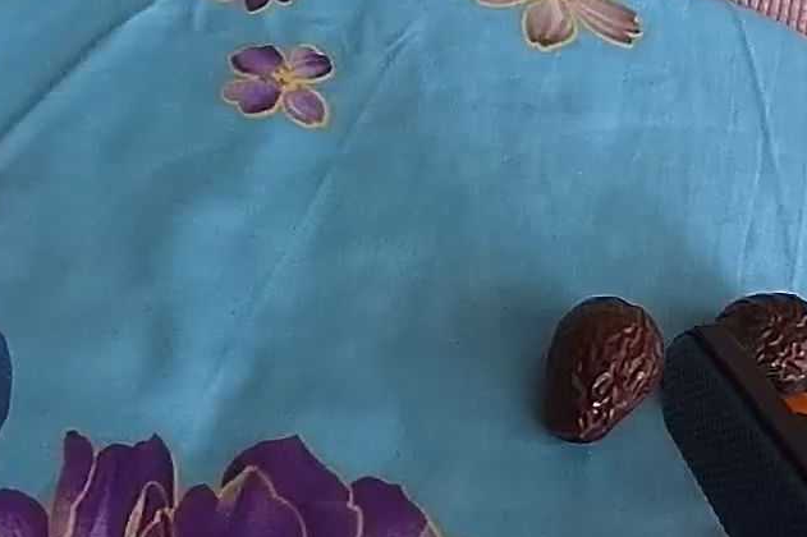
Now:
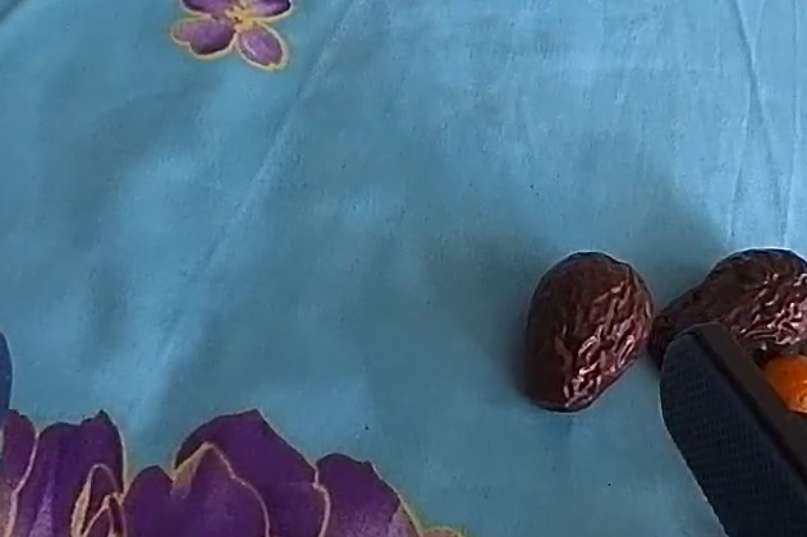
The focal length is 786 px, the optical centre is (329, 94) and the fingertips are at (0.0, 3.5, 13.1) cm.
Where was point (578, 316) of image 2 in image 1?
[592, 355]
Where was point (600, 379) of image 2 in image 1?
[613, 412]
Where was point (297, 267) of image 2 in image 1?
[336, 309]
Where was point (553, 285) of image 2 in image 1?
[570, 327]
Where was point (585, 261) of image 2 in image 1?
[600, 305]
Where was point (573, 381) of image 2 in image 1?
[588, 414]
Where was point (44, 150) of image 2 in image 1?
[102, 198]
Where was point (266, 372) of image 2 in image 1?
[307, 403]
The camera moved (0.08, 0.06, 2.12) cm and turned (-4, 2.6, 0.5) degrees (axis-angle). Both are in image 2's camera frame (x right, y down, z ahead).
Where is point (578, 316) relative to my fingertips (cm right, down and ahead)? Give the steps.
In image 1: (592, 355)
Lens distortion: too large to triangulate
Depth: about 19.1 cm
Right of the camera: about 6.4 cm
Down from the camera: about 5.8 cm
Offset = (right, down, depth) - fingertips = (6.4, 5.8, 19.1) - (0.0, 3.5, 13.1) = (6.4, 2.3, 6.0) cm
Between the fingers? no
